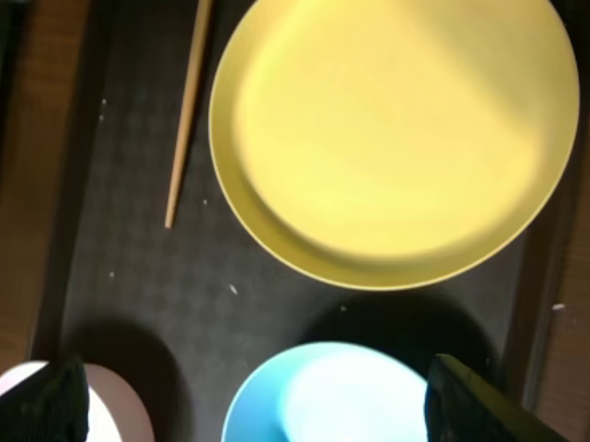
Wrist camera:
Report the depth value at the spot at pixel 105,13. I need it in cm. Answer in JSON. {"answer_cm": 34.3}
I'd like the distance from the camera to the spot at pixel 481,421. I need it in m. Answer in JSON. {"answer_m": 0.075}
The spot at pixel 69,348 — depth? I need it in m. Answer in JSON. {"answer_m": 0.346}
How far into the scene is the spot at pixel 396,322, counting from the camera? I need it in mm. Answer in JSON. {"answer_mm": 280}
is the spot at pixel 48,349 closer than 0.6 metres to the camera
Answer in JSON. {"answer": true}
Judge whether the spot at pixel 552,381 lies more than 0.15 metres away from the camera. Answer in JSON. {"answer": true}
